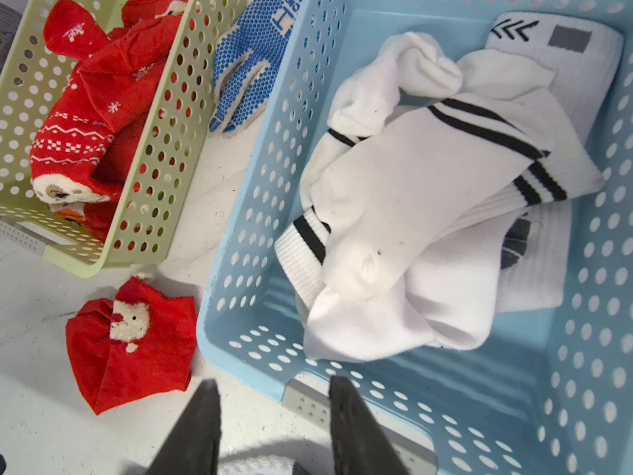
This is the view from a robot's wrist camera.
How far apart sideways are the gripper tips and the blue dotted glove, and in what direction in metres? 0.02 meters left
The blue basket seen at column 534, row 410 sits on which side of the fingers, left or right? right
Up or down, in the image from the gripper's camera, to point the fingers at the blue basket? down
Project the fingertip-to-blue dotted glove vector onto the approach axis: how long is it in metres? approx. 0.29 meters
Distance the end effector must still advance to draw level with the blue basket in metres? approx. 0.07 meters
